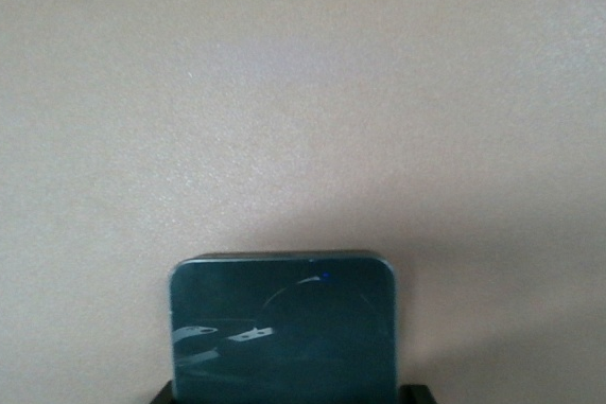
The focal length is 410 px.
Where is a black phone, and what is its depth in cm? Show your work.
Position in the image: (284, 337)
Opposite edges: (174, 379), (396, 374)
Size in the image = √((396 − 174)² + (379 − 374)²) = 222 px
Physical size ≈ 6.9 cm
Distance = focal length × physical size ÷ size in the image = 410 × 6.9 ÷ 222 = 12.7 cm
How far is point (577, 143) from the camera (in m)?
0.140
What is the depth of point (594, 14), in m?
0.137
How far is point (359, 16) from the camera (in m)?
0.140
